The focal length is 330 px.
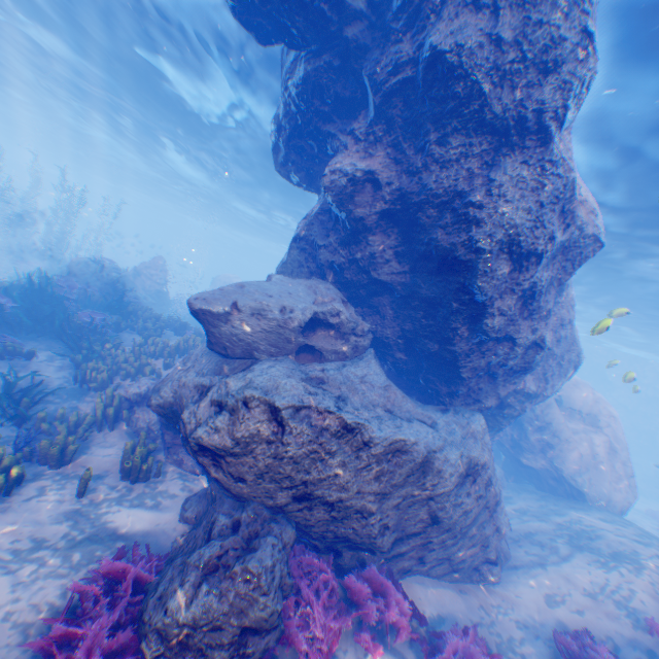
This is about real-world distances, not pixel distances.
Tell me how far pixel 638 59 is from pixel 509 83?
496 cm

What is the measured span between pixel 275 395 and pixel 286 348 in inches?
83.2

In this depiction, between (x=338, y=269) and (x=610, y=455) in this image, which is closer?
(x=338, y=269)

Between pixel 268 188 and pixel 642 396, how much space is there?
4141 centimetres

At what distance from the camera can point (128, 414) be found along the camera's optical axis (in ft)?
27.4

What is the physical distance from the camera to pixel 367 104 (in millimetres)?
7238

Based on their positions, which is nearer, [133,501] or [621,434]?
[133,501]

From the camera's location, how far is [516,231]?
595cm

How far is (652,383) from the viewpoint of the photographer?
33469 millimetres

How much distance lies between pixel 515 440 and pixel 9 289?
20064 mm

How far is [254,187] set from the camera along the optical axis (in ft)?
88.4

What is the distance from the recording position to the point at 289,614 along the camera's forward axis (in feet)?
16.4

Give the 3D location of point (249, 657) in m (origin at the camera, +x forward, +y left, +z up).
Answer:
(4.19, 1.01, -4.17)

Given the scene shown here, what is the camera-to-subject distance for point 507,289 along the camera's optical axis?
670cm

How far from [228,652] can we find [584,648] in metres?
6.35

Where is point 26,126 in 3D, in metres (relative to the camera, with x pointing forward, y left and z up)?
(34.97, 32.18, 21.58)

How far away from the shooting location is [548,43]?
17.5 ft

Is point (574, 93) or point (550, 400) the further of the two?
point (550, 400)

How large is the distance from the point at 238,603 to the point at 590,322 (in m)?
35.1

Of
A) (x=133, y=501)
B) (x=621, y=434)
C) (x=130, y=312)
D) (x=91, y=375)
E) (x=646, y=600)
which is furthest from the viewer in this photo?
(x=621, y=434)

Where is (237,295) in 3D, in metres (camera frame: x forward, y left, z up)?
(7.32, 2.05, 0.77)

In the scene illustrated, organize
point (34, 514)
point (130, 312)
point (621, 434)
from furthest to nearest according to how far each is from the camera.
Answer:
point (621, 434) → point (130, 312) → point (34, 514)

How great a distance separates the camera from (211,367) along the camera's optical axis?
688 cm
